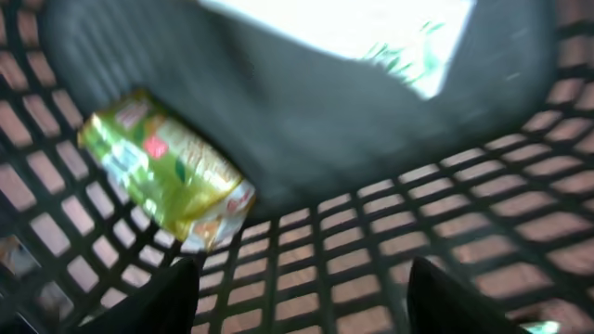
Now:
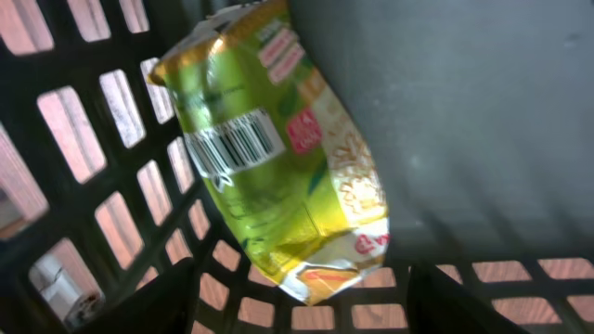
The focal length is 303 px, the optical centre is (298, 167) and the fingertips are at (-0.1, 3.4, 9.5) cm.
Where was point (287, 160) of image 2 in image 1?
[152, 162]
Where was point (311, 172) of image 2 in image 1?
[172, 166]
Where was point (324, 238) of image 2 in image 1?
[206, 206]
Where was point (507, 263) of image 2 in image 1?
[340, 196]
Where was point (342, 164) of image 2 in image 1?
[193, 158]
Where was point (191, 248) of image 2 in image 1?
[136, 232]
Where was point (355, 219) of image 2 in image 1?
[222, 191]
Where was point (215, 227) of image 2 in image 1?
[155, 222]
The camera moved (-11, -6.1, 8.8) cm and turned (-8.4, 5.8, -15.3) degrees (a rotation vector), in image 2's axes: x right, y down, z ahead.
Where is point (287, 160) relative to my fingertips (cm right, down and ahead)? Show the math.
In image 1: (152, 162)
Lens distortion: small
Without the rotation = (152, 162) rotated by (8.4, -5.8, 15.3) degrees = (122, 70)
Disparity in x = 122 − 287 = -165 px
Pixels from centre = 122 − 298 = -176 px
Depth = (focal length × move right − pixels from centre × move ahead) / disparity = (303 × (-11) − (-176) × 8.8) / (-165) = (-3333 − (-1548.8)) / (-165) = -1784.2 / (-165) = 10.8 cm
Right of the camera = (x − centre x) × depth / focal length = (287 − 298) × 10.8 / 303 = -0.4 cm
Down from the camera = (y − centre y) × depth / focal length = (160 − 167) × 10.8 / 303 = -0.2 cm
From the fingertips = (right, down, depth) − fingertips = (-0.4, -0.2, 10.8) − (-0.1, 3.4, 9.5) = (-0.3, -3.6, 1.3) cm
Would closing now pinch that exact spot? no
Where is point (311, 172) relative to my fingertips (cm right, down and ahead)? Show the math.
In image 1: (172, 166)
Lens distortion: small
Without the rotation = (172, 166) rotated by (8.4, -5.8, 15.3) degrees = (143, 81)
Disparity in x = 143 − 311 = -168 px
Pixels from centre = 143 − 298 = -155 px
Depth = (focal length × move right − pixels from centre × move ahead) / disparity = (303 × (-11) − (-155) × 8.8) / (-168) = (-3333 − (-1364)) / (-168) = -1969 / (-168) = 11.7 cm
Right of the camera = (x − centre x) × depth / focal length = (311 − 298) × 11.7 / 303 = 0.5 cm
Down from the camera = (y − centre y) × depth / focal length = (172 − 167) × 11.7 / 303 = 0.2 cm
From the fingertips = (right, down, depth) − fingertips = (0.5, 0.2, 11.7) − (-0.1, 3.4, 9.5) = (0.6, -3.2, 2.2) cm
Would closing now pinch that exact spot? no
